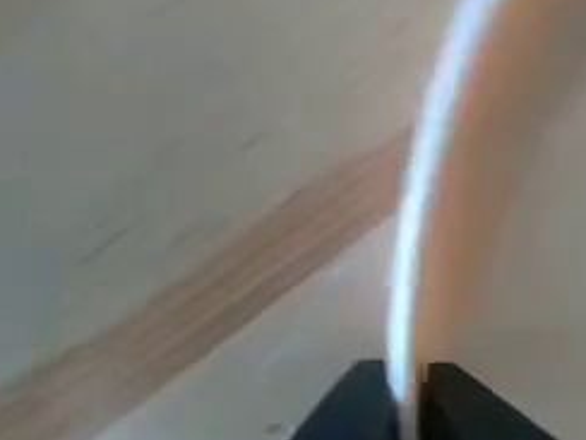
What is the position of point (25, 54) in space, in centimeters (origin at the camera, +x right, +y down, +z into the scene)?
(-3.3, -2.1, 10.1)

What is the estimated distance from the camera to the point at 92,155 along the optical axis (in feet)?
0.339

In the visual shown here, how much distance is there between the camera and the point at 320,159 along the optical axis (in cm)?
10.5

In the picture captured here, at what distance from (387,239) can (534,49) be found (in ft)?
0.103

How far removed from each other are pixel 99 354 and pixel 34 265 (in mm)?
15

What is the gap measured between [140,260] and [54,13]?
33 millimetres

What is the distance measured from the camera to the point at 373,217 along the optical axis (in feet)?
0.351

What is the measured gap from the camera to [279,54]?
0.339 feet

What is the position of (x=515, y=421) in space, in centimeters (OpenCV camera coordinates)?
(2.5, 2.2, 8.3)

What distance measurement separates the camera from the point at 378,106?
0.345 ft

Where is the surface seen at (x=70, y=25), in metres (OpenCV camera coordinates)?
(-0.028, -0.024, 0.101)

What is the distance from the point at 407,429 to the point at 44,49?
0.217 ft

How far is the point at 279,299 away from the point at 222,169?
0.76 inches

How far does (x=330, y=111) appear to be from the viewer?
105mm

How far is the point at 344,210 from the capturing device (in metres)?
0.106

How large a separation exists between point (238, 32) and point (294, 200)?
23mm

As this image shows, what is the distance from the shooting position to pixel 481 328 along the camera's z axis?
0.107 m

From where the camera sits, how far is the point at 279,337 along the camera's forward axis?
0.355 ft
